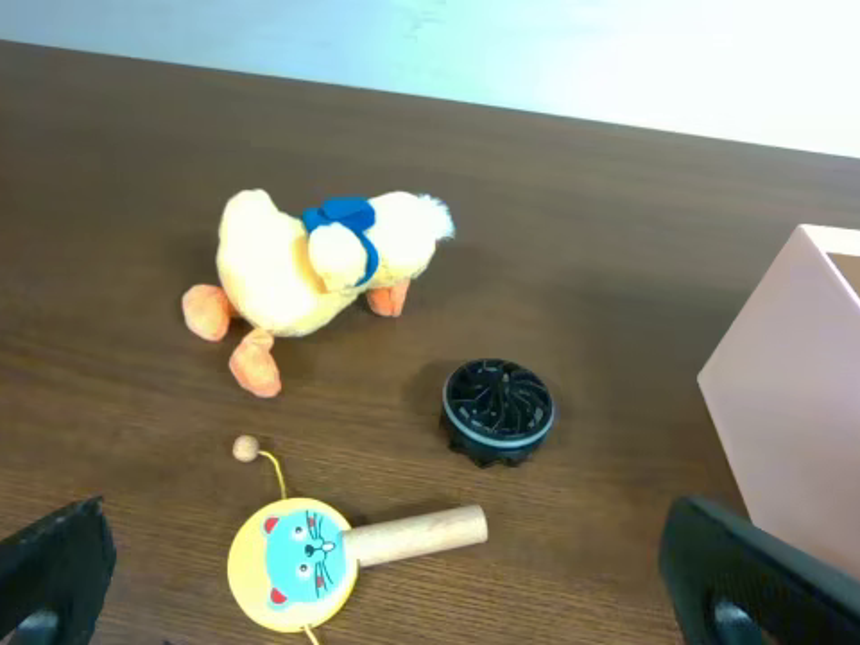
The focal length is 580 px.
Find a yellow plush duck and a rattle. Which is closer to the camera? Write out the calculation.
Yellow plush duck: at (300, 266), depth ≈ 28.0 cm
Rattle: at (300, 552), depth ≈ 22.1 cm
Comparison: 22.1 < 28.0
Closer to the camera: rattle
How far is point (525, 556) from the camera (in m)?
0.240
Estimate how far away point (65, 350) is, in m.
0.303
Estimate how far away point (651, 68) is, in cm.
53.6
